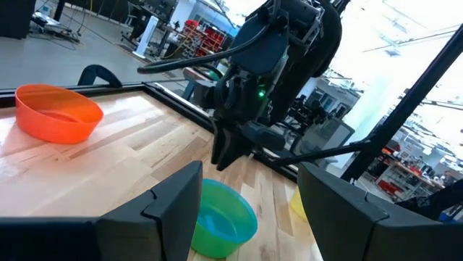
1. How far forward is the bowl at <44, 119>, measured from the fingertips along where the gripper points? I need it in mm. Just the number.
225
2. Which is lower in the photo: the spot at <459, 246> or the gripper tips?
the spot at <459, 246>
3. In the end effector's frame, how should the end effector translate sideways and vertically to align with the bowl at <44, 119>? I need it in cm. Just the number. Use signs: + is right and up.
(-28.5, -4.3)
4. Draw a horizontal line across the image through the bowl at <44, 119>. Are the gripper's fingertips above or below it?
below
